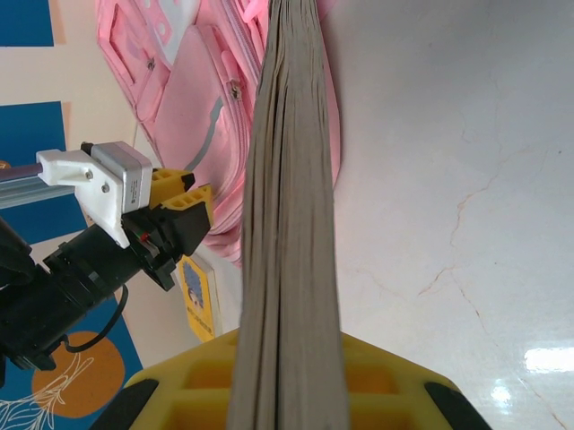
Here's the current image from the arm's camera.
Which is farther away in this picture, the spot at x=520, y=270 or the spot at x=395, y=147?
The spot at x=395, y=147
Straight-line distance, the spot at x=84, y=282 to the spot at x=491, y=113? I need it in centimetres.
30.5 centimetres
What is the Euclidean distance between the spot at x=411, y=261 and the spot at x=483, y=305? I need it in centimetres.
5.7 centimetres
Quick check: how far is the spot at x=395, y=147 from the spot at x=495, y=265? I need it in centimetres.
10.2 centimetres
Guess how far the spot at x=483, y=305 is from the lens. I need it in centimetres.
23.3 centimetres
